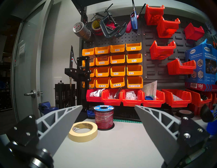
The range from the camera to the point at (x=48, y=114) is 2.8in.
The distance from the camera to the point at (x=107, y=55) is 21.6in.
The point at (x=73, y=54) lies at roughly 17.0in from the camera.
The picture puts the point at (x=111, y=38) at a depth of 23.4in.
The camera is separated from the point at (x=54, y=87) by 34.9in.
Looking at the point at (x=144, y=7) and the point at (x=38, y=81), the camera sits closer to the point at (x=144, y=7).
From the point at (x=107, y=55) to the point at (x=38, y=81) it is 31.9in.
